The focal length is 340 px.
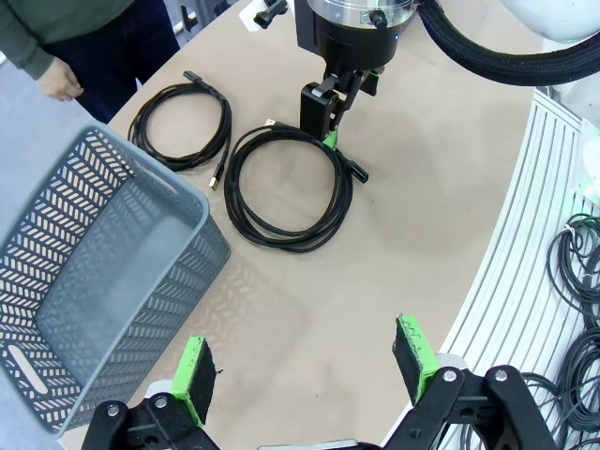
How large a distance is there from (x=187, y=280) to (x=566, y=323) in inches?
25.54

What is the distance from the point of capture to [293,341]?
0.373m

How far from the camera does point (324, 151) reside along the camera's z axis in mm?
443

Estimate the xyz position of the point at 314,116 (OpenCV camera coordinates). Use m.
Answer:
(0.014, -0.105, 0.304)

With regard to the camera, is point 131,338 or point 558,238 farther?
point 558,238

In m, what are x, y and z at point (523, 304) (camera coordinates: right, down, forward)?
(0.399, 0.133, 0.502)

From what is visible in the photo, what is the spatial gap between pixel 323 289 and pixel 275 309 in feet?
0.202

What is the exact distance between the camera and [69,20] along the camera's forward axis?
19.98 inches

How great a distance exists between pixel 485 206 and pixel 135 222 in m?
0.477

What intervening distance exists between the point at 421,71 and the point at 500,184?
0.222 m

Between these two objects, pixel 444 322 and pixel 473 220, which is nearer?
pixel 444 322

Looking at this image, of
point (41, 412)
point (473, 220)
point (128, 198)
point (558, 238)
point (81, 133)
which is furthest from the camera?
point (558, 238)

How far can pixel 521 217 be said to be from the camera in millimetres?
551

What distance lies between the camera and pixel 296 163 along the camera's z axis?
44.5 centimetres

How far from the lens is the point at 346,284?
39.1cm

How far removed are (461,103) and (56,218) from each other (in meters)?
0.610

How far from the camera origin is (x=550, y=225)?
21.29 inches

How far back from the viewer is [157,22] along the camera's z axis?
752mm

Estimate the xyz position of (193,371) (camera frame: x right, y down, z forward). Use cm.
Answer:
(-3.7, 5.0, 10.8)

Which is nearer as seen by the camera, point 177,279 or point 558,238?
point 177,279

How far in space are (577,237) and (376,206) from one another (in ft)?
1.564

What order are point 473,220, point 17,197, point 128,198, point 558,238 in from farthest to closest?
point 17,197 → point 558,238 → point 128,198 → point 473,220

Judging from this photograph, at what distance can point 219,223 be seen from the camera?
423 millimetres
